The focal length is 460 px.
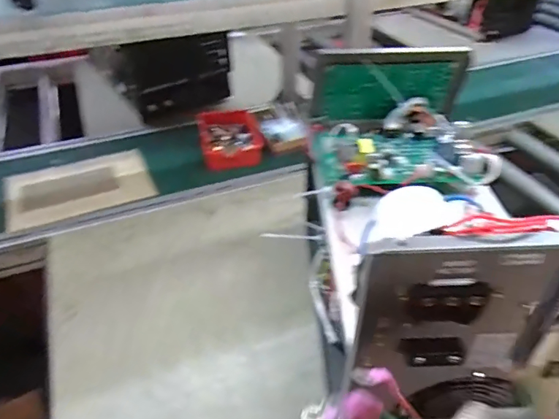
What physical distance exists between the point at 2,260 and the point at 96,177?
0.834 feet

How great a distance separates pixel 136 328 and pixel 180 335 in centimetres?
7.9

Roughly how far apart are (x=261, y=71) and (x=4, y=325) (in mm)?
1105

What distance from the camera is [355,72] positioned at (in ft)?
2.254

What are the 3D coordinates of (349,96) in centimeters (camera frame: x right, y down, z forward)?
(11.1, -17.8, 72.1)

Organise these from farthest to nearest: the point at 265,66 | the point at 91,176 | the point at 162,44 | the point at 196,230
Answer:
the point at 265,66
the point at 162,44
the point at 91,176
the point at 196,230

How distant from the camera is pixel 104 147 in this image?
112.5 centimetres

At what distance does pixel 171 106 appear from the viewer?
1275mm

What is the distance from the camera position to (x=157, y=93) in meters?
1.242

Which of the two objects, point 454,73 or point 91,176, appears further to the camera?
point 91,176

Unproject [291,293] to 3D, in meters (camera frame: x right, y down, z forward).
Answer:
(0.020, 0.143, 0.773)

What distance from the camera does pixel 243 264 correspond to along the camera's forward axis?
0.839 m

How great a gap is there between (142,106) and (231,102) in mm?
260

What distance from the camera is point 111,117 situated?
1325 mm

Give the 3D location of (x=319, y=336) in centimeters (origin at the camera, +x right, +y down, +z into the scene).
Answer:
(6.1, 19.4, 69.5)

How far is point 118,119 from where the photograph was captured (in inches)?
52.00

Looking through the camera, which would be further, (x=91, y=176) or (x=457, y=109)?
(x=457, y=109)

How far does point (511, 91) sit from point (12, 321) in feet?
5.084

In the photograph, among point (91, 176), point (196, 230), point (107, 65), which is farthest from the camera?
point (107, 65)

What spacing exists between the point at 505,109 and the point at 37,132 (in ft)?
4.948

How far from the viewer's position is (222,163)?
1089 millimetres

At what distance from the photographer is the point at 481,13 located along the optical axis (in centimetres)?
178.4

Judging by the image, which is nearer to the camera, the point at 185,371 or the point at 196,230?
the point at 185,371
